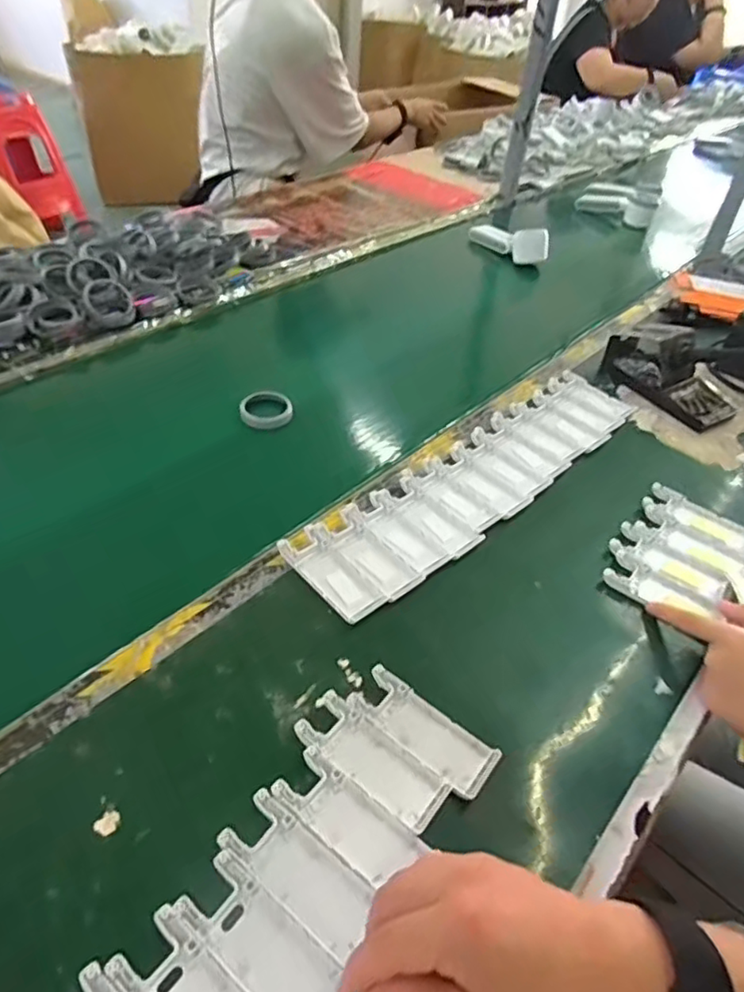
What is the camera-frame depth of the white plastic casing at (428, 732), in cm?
41.9
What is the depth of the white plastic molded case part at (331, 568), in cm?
50.9
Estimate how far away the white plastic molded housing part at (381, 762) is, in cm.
40.2
